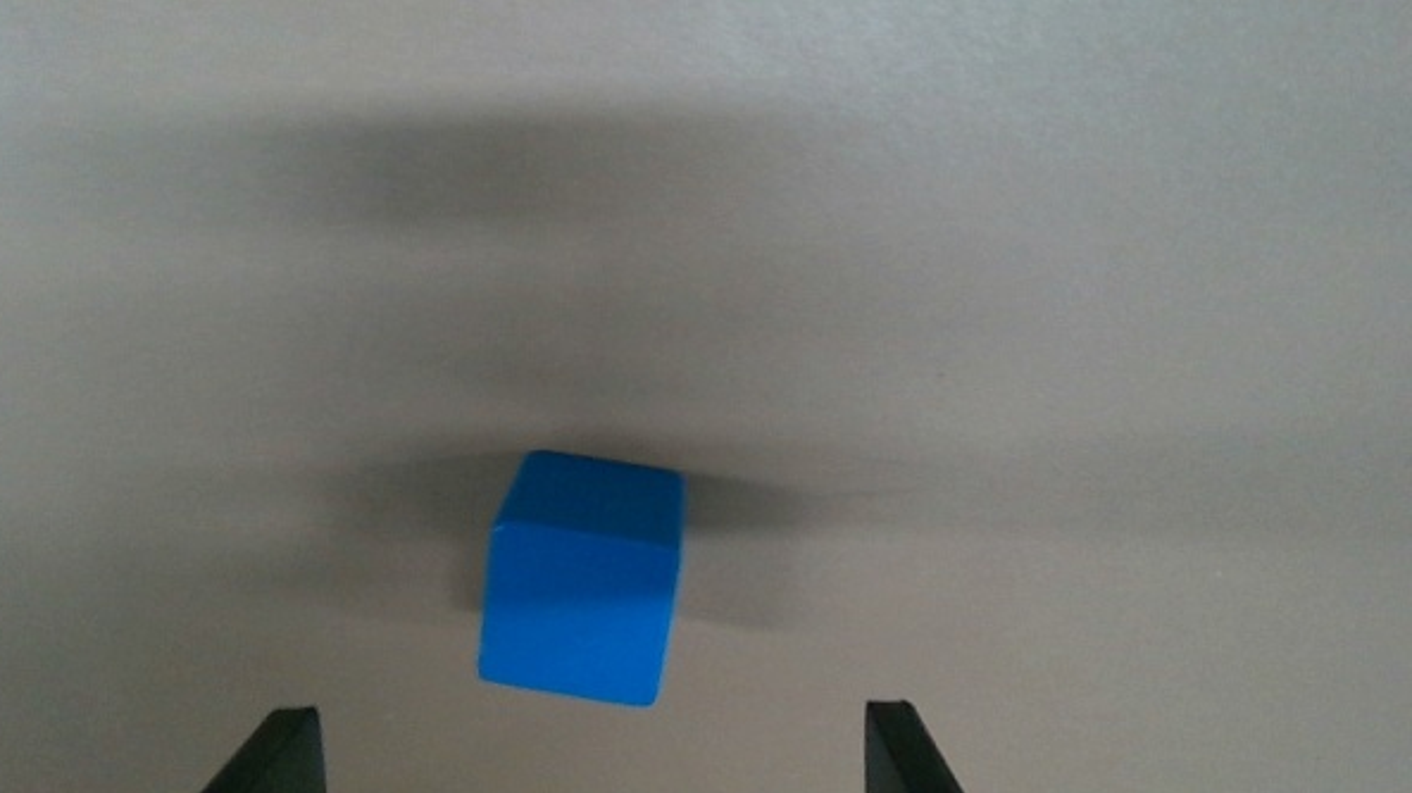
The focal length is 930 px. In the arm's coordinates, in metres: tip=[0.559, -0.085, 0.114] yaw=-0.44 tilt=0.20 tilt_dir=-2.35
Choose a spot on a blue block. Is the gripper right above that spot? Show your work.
Blue block: at (584, 567)
Spot straight below the gripper: (633, 509)
Offset right in the picture ≈ -0.011 m
Offset up in the picture ≈ -0.011 m
Picture right, in the arm's axes = (cos(yaw), sin(yaw)) = (cos(-0.44), sin(-0.44)) = (0.905, -0.426)
Picture up, in the arm's axes = (-sin(yaw), cos(yaw)) = (0.426, 0.905)
Move = offset right × picture right + offset up × picture up = -0.011 × (0.905, -0.426) + (-0.011) × (0.426, 0.905) = (-0.015, -0.005) m
Target = tip + move = (0.559, -0.085) + (-0.015, -0.005) = (0.544, -0.090) m
Length of the move = √((-0.015)² + (-0.005)²) = 0.016 m
Lined up (within 0.02 m)? 0.016 < 0.02, so yes
